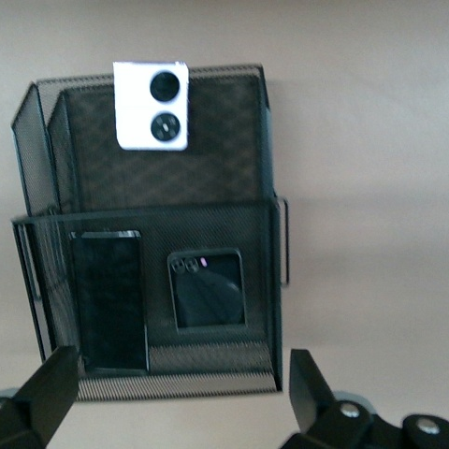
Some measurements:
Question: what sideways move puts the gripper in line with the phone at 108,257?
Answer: For the fingers to line up with the phone at 108,257, the hand should shift 4.0 inches left.

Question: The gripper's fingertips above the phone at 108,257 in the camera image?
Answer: No.

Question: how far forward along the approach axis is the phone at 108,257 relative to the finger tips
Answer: The gripper's remaining advance to be level with the phone at 108,257 is 9.5 inches.

